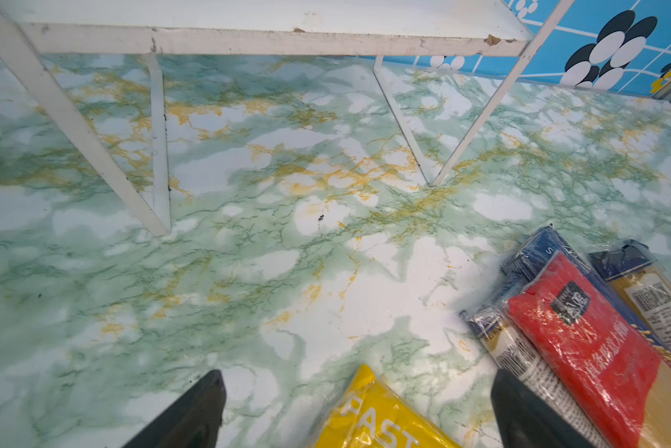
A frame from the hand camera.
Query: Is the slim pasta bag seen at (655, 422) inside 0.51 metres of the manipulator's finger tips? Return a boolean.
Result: true
